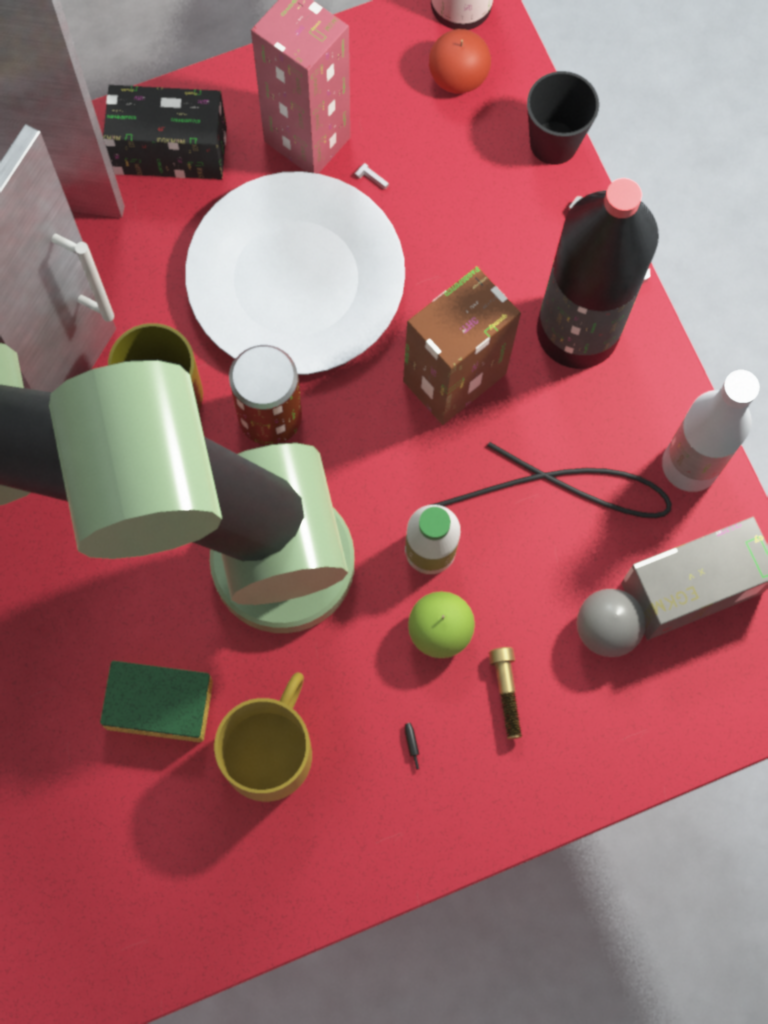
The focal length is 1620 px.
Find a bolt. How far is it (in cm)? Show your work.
Pixel: (507, 689)
Opposite edges: (500, 648), (515, 738)
Size in the image = √((515 - 500)² + (738 - 648)²) = 91 px
Real size ≈ 8.8 cm
Distance from the camera = focal length · real size / size in the image = 1620 · 8.8 / 91 = 156.7 cm
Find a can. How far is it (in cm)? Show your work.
Pixel: (266, 394)
Opposite edges: (233, 399), (299, 390)
Size in the image = √((299 - 233)² + (399 - 390)²) = 67 px
Real size ≈ 6.3 cm
Distance from the camera = focal length · real size / size in the image = 1620 · 6.3 / 67 = 152.3 cm
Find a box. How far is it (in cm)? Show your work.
Pixel: (303, 81)
Opposite edges: (258, 87), (349, 85)
Size in the image = √((349 - 258)² + (87 - 85)²) = 91 px
Real size ≈ 9.2 cm
Distance from the camera = focal length · real size / size in the image = 1620 · 9.2 / 91 = 163.8 cm
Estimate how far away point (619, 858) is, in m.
2.19
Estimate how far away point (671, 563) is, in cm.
155.9
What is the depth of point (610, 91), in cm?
250.2
